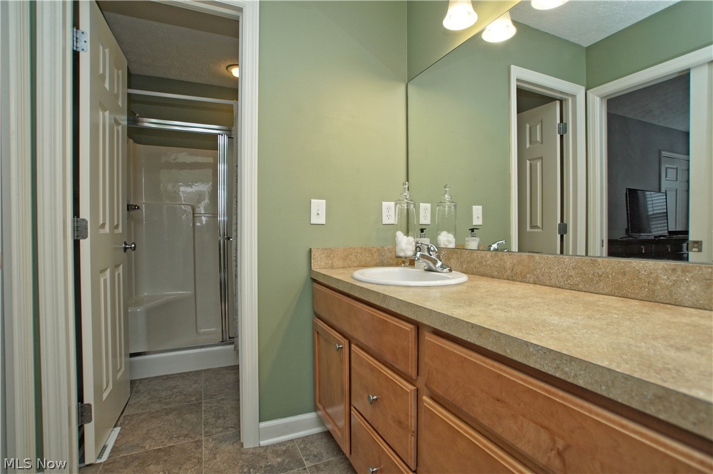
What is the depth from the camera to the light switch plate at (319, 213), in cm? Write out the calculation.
Edges: (318, 199), (318, 224)
True size across the line of sight ≈ 12.2 cm
Size in pixels = 224 - 199 = 25 px
Focal length ≈ 320 px
Distance from the camera = focal length * true size / size in pixels = 320 * 12.2 / 25 = 156.2 cm
